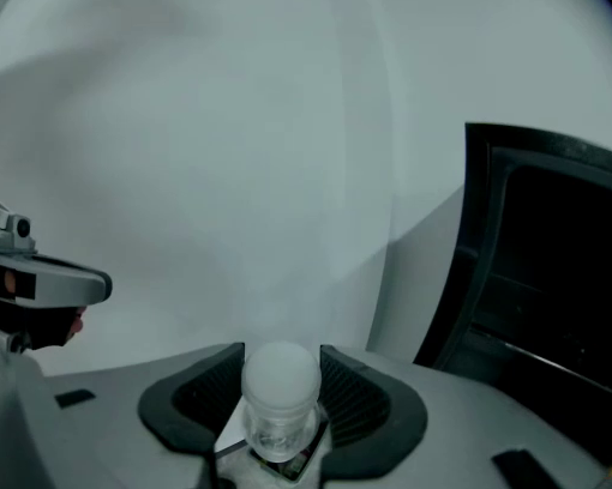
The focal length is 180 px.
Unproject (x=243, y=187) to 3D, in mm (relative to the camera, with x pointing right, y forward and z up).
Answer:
(-127, 350, 119)

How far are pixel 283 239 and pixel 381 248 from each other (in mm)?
272

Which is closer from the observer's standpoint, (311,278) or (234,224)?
(234,224)

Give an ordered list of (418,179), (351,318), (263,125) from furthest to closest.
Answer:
(351,318), (418,179), (263,125)

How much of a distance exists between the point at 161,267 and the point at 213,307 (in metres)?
0.142

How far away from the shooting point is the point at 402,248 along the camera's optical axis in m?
0.517

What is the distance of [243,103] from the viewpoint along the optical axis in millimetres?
309

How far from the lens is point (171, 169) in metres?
0.252

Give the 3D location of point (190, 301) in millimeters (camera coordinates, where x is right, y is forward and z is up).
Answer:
(-236, 312, -115)

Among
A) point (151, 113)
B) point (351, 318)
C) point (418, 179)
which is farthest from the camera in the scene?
point (351, 318)

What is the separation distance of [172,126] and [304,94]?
0.328 m

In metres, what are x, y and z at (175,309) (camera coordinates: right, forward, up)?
(-0.261, 0.293, -0.129)

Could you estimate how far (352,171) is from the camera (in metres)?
0.516

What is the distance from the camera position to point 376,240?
19.85 inches

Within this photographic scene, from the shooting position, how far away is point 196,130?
26.5 centimetres

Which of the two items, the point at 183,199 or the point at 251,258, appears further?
the point at 251,258

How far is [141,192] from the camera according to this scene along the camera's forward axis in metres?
0.225

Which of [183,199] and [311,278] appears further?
[311,278]

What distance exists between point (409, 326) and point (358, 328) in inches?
6.83

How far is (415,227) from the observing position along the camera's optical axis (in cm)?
47.8

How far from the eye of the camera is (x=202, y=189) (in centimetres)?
29.7

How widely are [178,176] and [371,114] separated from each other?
0.496 m

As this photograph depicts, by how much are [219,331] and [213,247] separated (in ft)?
0.675
